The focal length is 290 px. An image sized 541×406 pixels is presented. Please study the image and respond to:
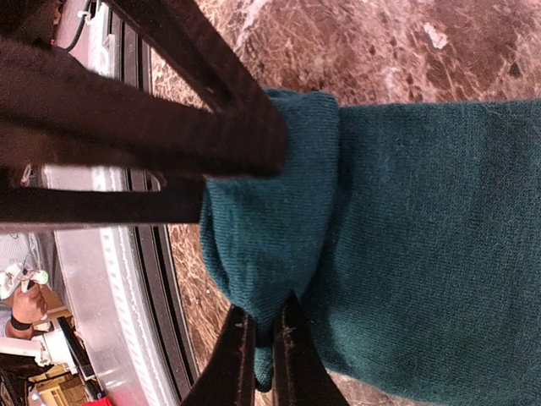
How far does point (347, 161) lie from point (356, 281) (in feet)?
0.106

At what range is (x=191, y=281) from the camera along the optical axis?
0.462 ft

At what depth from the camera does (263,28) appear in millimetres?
90

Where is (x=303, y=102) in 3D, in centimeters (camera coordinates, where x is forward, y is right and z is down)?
(7.1, 1.0, -2.6)

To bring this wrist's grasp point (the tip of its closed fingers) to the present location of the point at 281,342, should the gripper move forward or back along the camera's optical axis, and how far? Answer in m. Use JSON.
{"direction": "back", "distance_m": 0.025}

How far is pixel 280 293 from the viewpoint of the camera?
7.2 centimetres

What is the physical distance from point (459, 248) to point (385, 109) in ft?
0.124

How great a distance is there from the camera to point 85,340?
44.8cm

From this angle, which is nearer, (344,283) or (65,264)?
(344,283)

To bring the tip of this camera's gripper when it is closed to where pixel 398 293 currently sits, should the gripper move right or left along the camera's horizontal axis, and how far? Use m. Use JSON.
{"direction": "right", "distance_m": 0.034}

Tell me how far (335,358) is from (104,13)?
300 millimetres

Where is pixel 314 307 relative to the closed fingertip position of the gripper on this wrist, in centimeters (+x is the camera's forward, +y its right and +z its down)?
(0.3, 1.5, 0.2)

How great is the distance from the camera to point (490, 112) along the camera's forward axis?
48 millimetres

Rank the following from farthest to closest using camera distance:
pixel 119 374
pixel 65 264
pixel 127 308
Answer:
pixel 65 264 > pixel 119 374 > pixel 127 308

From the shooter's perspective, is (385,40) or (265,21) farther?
(265,21)

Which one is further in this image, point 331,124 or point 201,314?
point 201,314

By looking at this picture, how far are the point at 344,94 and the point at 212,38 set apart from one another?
0.040 metres

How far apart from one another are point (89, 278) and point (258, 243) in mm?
317

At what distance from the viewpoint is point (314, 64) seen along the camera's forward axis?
80 mm

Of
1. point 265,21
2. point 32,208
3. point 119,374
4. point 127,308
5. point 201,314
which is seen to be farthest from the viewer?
point 119,374

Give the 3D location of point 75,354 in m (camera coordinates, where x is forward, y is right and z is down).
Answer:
(0.534, -0.449, 0.364)

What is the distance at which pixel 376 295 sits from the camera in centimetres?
7.0

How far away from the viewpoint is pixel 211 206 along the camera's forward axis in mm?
80

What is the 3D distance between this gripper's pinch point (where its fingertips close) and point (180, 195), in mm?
42

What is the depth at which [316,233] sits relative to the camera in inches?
2.87

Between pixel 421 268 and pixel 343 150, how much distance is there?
3.6 cm

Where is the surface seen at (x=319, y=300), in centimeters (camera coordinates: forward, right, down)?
(8.2, 1.7, 2.9)
